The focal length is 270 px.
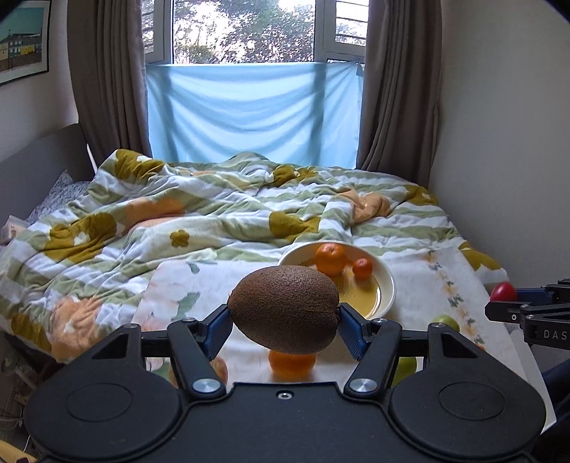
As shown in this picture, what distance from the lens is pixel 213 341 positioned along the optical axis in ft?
0.356

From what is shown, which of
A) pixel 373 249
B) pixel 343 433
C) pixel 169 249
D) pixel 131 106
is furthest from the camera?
pixel 131 106

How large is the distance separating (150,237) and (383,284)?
700mm

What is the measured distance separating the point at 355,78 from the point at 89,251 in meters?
1.579

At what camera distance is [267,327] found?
0.120 metres

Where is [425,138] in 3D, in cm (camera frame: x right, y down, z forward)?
(78.5, -62.0, 124.7)

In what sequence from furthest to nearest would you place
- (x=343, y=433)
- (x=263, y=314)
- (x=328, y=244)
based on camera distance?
(x=328, y=244)
(x=263, y=314)
(x=343, y=433)

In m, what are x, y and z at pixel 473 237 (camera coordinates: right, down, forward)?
(0.851, -0.051, 0.980)

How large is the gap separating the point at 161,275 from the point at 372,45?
1.395 meters

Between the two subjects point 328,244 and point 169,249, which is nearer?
point 328,244

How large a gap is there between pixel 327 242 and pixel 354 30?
142.1 cm

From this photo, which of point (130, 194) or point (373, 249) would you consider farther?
point (130, 194)

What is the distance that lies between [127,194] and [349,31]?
4.744ft

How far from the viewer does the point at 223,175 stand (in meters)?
1.113

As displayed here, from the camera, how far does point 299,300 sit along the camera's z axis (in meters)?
0.120

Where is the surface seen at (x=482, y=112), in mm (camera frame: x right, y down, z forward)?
(852, -592, 798)

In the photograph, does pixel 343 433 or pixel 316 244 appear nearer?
pixel 343 433

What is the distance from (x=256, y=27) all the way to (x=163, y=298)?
149.0 cm

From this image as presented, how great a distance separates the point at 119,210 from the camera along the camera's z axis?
0.850 m

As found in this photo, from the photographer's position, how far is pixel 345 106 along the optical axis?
1.389 meters

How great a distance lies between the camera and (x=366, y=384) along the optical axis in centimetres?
6.1

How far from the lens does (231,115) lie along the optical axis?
1.395m

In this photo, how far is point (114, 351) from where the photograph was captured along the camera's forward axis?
0.078 meters
